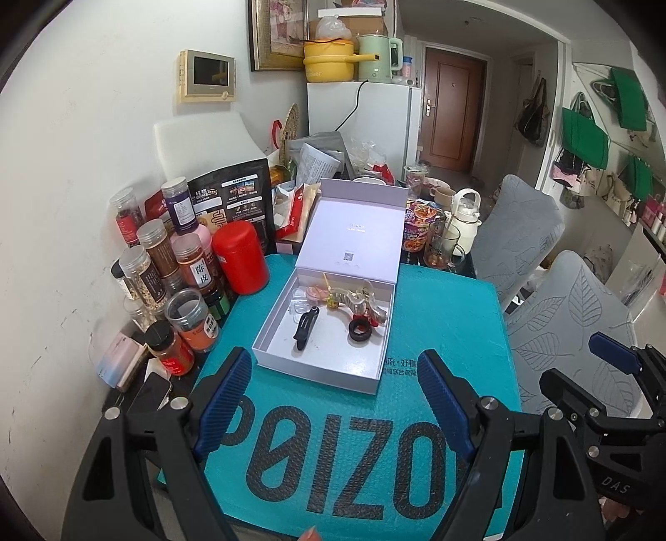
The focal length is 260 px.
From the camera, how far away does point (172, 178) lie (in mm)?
484

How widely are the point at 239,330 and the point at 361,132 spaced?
3.202 feet

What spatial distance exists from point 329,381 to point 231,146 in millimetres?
673

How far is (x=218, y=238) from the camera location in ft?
1.650

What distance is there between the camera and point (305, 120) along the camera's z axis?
1.110 meters

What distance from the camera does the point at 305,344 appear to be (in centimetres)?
47.8

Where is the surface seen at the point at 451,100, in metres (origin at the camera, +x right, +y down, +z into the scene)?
(1.766, -2.661, 2.745)

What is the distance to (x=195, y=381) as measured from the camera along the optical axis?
418 mm

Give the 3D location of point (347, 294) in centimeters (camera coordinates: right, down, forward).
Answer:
(3.2, 2.5, 50.0)

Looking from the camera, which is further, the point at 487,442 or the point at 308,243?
the point at 308,243

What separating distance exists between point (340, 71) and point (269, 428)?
122.9 centimetres

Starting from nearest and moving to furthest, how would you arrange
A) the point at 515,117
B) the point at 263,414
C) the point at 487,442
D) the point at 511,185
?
the point at 487,442, the point at 263,414, the point at 511,185, the point at 515,117

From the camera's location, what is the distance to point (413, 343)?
48.1cm

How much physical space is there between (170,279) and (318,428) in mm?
392

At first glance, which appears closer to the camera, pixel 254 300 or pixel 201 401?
pixel 201 401

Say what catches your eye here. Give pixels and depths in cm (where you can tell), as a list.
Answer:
- red canister (242, 258): 51.7 cm
- black ring (360, 330)
- teal mat (450, 333): 48.9 cm
- fridge (358, 125): 98.4 cm
- white box (271, 354): 40.7 cm
- black hair clip (305, 326): 47.9 cm

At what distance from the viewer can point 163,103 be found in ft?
1.270

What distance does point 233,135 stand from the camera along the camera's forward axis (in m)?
0.640
